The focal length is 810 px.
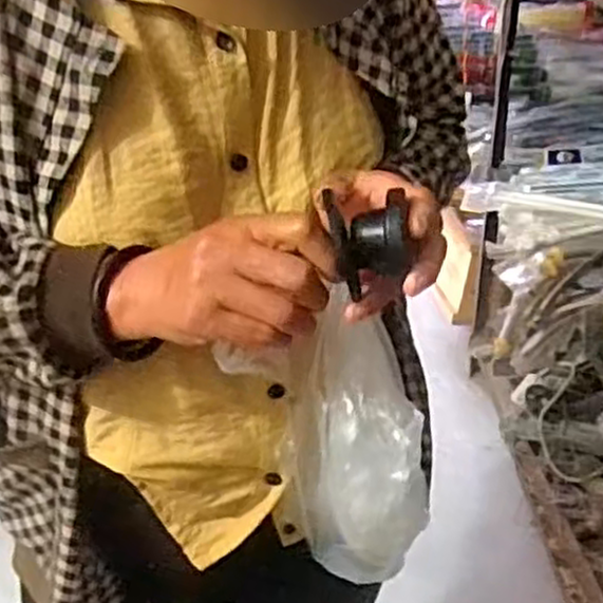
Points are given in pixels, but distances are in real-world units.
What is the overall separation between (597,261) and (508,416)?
0.608 m

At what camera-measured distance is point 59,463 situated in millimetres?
647

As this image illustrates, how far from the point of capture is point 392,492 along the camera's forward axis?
559 millimetres

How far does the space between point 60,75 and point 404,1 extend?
303 millimetres

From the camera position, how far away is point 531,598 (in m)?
1.727

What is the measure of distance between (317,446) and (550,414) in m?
1.369

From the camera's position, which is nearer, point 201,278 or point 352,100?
point 201,278

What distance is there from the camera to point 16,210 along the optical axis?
55.8 cm

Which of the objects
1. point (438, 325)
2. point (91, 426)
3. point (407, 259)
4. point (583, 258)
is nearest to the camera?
point (407, 259)

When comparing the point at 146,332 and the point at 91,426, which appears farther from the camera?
the point at 91,426

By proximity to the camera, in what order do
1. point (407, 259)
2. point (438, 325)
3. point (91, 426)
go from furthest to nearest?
point (438, 325)
point (91, 426)
point (407, 259)

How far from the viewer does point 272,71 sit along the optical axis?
587 mm

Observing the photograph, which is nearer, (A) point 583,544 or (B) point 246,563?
(B) point 246,563

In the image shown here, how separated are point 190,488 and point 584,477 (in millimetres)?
1315

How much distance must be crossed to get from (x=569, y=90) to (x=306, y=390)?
7.381 feet

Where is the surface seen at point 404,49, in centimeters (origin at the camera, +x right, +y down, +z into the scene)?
(9.0, -21.8, 70.7)

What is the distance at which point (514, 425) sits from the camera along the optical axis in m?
1.882

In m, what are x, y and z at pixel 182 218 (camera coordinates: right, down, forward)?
(-0.083, -0.058, 0.563)

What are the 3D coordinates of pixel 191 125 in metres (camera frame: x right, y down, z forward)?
(-0.076, -0.122, 0.565)

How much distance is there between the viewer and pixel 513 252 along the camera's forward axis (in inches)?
63.60

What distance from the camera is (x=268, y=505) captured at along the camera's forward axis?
67.3 centimetres

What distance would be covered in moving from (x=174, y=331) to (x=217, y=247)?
5.8 centimetres

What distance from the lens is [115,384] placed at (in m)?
0.612
